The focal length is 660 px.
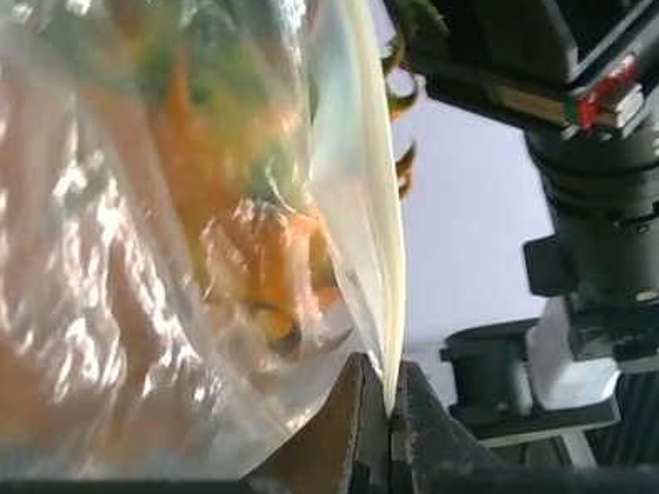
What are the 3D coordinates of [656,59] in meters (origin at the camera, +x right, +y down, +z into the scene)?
(0.079, -0.045, 0.153)

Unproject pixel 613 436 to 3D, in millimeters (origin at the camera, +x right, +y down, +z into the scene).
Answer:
(1855, 1238, 4047)

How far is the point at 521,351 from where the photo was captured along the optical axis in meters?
0.510

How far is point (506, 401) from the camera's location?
0.496 meters

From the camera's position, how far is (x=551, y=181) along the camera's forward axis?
0.686 ft

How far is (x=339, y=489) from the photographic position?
0.072 metres

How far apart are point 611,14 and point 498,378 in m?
0.398

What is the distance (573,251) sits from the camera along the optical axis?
231 mm

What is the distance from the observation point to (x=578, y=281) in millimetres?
244

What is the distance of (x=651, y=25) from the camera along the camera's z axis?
5.71 inches

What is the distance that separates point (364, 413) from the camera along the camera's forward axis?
0.104m

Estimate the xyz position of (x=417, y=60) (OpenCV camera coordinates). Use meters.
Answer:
(0.023, -0.048, 0.172)

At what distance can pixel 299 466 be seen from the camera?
0.275 ft

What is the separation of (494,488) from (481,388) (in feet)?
1.616

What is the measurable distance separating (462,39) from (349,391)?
0.299 feet

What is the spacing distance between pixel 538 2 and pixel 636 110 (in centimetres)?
3.7

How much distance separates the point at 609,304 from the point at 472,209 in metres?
0.545
